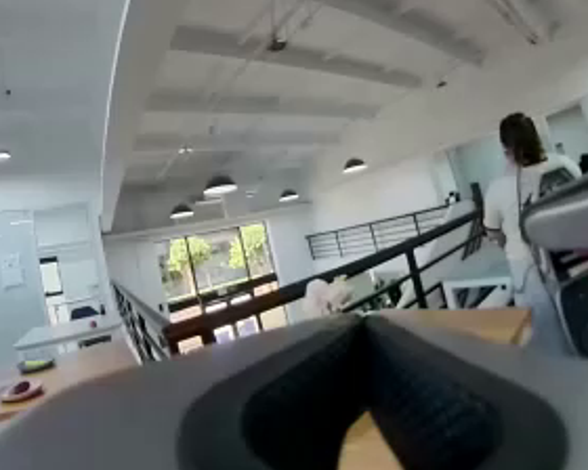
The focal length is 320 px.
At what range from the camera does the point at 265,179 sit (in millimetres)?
8096

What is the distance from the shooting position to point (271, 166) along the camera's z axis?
8102mm

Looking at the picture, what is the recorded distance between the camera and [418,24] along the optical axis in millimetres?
3646

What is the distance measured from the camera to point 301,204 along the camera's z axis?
818.6 cm

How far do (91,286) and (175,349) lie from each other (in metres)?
6.827

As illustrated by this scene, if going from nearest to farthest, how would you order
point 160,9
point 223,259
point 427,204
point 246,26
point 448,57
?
point 160,9
point 246,26
point 448,57
point 427,204
point 223,259

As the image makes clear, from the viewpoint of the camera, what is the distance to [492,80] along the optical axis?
16.197 ft

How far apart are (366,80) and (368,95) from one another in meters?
1.220

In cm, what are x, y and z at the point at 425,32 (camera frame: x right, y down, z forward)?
(189.3, -296.3, 376.3)

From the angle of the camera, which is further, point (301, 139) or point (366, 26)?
point (301, 139)

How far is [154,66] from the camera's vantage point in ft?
4.567

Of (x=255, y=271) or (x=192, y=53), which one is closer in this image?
(x=192, y=53)

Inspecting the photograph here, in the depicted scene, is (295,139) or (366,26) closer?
(366,26)

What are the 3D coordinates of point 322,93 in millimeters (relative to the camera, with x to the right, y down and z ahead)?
(507, -2784, 5815)

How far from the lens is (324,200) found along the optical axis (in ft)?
26.213

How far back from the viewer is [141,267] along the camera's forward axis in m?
7.719

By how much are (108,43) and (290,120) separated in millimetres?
4407

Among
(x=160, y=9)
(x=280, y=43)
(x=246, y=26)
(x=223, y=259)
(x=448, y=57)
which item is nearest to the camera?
(x=160, y=9)

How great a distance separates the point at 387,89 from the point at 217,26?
4160 mm

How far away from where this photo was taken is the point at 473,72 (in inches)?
203.13

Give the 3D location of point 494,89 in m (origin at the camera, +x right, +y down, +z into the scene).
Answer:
(3.926, -2.763, 4.968)

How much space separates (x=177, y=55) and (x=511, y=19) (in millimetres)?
4773

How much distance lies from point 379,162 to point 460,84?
8.357ft
